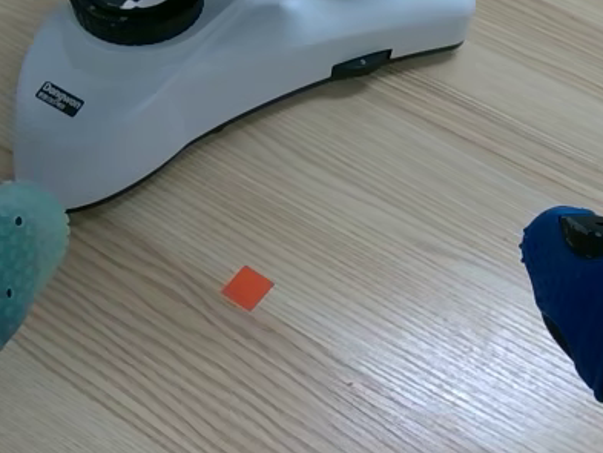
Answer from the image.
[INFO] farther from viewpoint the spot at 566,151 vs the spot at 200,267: spot at 566,151
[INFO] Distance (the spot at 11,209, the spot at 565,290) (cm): 9
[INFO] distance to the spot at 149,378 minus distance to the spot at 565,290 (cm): 18
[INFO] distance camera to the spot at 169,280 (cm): 31
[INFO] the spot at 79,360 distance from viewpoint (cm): 28
